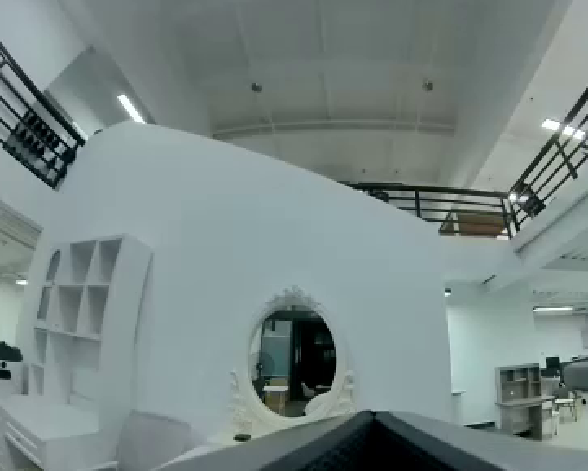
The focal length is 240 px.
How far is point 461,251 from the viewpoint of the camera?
269.6 cm

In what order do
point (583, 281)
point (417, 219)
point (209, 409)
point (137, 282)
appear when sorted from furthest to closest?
point (583, 281), point (137, 282), point (417, 219), point (209, 409)

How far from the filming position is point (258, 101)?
17.142 ft

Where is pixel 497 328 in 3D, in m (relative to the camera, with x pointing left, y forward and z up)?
(-3.434, 3.025, -1.479)

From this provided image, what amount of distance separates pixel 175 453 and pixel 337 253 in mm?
1382

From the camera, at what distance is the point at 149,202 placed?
6.566 feet

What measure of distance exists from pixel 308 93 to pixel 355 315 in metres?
4.915

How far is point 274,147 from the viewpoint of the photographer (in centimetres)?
616.6

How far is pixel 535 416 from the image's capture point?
1952 mm

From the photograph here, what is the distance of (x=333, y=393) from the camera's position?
991 mm

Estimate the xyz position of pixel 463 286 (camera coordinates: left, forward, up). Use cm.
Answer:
(-292.9, 354.5, -79.0)

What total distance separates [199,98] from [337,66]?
299.5cm

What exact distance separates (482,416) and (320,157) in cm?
648.6

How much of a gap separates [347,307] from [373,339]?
219 mm

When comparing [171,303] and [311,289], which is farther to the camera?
[171,303]

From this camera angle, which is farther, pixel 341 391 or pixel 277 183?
pixel 277 183

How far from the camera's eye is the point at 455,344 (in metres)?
3.098

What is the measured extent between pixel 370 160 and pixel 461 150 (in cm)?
219.3

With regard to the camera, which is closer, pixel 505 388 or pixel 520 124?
pixel 505 388

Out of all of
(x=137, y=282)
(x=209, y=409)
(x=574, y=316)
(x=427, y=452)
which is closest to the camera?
(x=427, y=452)

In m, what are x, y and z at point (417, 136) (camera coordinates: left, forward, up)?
(-2.606, 5.036, 2.355)

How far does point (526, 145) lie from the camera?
370.1 centimetres

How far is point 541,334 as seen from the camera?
9.922 ft
